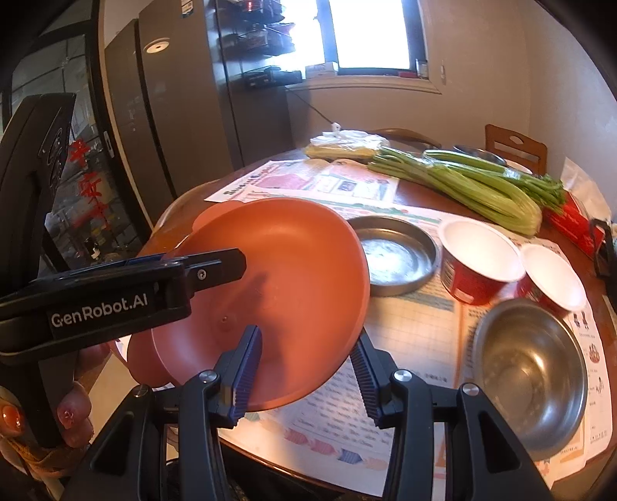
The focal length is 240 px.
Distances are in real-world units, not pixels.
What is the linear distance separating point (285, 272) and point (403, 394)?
0.11m

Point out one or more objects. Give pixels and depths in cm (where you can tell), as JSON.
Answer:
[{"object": "shallow metal dish", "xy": [397, 254], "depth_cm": 27.2}, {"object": "steel bowl", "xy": [532, 370]}]

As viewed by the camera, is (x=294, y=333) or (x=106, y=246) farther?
(x=106, y=246)

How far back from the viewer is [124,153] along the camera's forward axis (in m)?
1.06

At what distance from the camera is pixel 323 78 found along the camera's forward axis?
105.4 cm

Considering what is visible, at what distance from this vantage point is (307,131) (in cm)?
131.3

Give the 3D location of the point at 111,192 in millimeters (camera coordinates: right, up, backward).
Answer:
(-1411, 561, -1214)

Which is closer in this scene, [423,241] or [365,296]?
[365,296]

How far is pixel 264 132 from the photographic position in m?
1.06

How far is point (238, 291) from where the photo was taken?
154 millimetres

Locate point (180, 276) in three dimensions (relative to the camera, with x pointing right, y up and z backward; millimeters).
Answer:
(-43, -2, -73)

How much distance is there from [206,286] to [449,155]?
0.61 m

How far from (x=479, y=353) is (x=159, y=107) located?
53.42 inches

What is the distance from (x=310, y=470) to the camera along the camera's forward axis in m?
0.12

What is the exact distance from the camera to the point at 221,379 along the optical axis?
7.4 centimetres

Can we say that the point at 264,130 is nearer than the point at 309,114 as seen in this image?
Yes

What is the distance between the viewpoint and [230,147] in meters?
0.86

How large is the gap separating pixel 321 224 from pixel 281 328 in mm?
75
